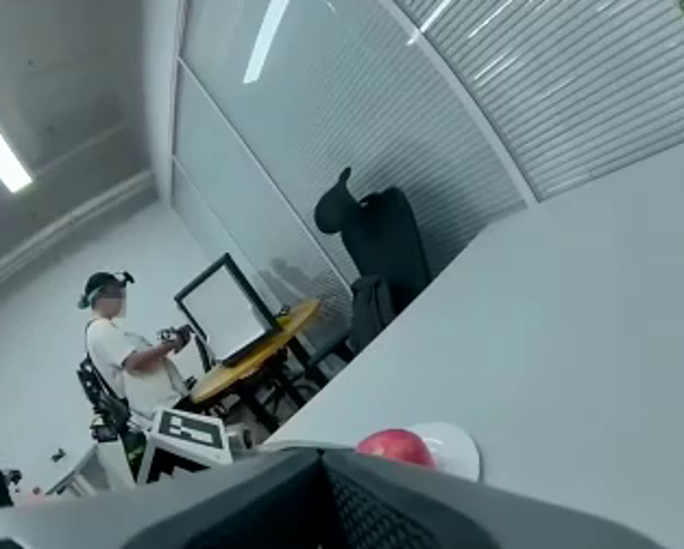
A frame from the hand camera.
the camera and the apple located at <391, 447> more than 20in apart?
No.
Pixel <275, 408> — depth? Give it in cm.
281.6cm from the camera.
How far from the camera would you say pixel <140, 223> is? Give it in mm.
Around 3522mm.
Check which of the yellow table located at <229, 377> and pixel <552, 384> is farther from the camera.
Probably the yellow table located at <229, 377>.
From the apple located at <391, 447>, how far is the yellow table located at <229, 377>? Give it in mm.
Roughly 1460mm.
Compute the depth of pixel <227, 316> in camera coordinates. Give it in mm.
It's roughly 1591mm from the lens.
